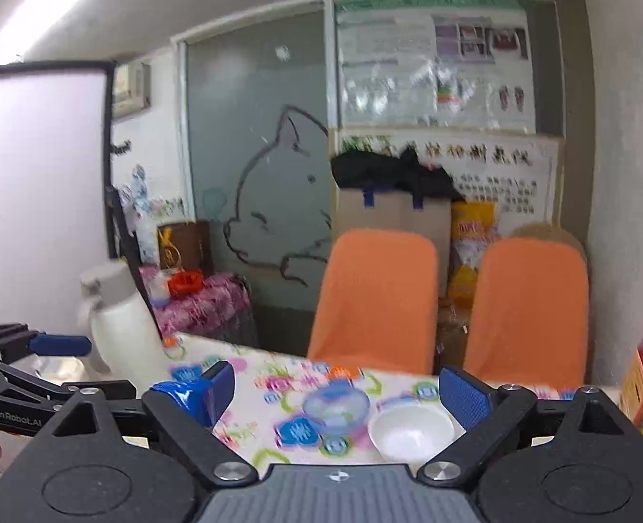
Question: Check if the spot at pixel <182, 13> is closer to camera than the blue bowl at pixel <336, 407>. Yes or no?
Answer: no

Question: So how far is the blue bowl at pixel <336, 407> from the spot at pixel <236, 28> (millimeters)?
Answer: Roughly 1744 millimeters.

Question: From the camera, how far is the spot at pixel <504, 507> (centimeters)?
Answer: 4.0 centimeters.

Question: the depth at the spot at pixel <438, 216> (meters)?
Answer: Depth: 1.217 meters.

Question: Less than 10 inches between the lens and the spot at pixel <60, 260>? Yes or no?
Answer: no

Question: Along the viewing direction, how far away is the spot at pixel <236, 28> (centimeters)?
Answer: Maybe 147.0 centimeters.

